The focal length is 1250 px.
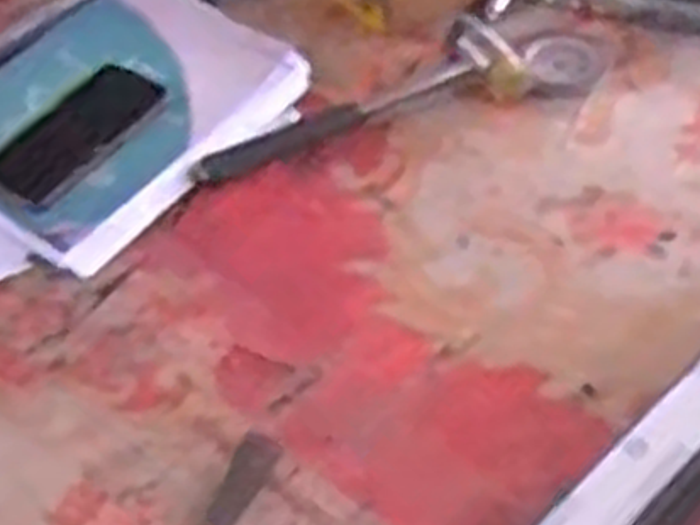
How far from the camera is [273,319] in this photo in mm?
931

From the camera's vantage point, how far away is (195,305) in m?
0.947

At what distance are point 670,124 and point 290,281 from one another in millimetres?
352

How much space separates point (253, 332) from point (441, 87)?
302 millimetres

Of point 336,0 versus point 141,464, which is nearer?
point 141,464

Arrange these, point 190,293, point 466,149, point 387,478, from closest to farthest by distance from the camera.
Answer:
point 387,478 → point 190,293 → point 466,149

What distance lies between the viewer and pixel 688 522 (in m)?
0.782

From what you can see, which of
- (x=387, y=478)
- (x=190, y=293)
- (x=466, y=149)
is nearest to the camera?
(x=387, y=478)

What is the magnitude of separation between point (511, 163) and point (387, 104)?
0.124m

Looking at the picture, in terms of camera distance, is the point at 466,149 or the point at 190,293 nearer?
the point at 190,293

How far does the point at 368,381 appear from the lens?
889 millimetres

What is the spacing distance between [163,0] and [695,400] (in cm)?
62.3

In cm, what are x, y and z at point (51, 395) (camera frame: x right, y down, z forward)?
(-21.2, 9.5, 91.0)

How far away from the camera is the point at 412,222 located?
1.000 m

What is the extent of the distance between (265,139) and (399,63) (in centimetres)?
14.0

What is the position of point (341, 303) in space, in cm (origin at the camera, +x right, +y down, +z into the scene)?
(-0.6, 3.1, 94.2)

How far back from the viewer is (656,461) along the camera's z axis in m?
0.763

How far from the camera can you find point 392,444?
84.9cm

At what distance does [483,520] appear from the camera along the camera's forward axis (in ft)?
2.653

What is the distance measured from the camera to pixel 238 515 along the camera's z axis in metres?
0.827

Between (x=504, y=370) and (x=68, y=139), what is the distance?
416 mm

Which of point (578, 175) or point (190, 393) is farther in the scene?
point (578, 175)

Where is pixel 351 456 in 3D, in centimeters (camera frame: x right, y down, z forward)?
(0.1, 13.0, 84.4)
